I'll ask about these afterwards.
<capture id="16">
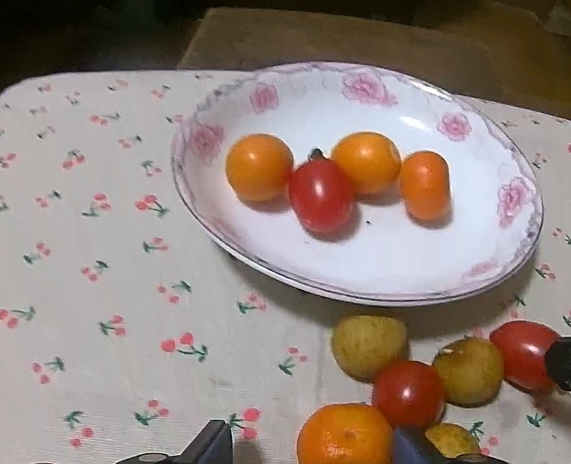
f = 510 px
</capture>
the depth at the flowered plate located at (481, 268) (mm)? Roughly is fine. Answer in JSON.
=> {"value_mm": 217}
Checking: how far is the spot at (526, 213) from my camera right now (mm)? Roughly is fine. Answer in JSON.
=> {"value_mm": 234}
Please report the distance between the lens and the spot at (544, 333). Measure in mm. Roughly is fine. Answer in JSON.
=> {"value_mm": 192}
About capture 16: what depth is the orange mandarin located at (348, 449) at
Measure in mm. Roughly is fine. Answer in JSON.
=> {"value_mm": 153}
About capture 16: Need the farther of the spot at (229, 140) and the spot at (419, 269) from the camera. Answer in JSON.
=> {"value": "spot at (229, 140)"}
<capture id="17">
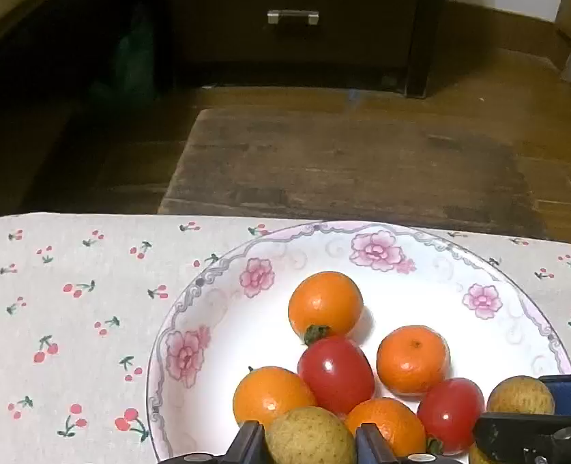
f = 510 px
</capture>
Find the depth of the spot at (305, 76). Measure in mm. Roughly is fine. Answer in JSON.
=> {"value_mm": 988}
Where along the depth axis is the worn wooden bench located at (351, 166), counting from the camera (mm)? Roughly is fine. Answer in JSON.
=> {"value_mm": 380}
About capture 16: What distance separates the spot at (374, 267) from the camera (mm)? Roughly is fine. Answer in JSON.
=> {"value_mm": 233}
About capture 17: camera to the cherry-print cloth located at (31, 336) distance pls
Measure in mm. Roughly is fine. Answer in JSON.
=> {"value_mm": 244}
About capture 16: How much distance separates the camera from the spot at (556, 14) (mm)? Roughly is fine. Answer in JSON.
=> {"value_mm": 1174}
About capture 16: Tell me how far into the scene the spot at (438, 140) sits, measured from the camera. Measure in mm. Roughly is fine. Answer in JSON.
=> {"value_mm": 296}
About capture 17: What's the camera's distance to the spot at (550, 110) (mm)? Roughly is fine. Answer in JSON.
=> {"value_mm": 1037}
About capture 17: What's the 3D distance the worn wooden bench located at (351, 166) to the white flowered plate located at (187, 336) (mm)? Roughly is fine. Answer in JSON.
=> {"value_mm": 210}
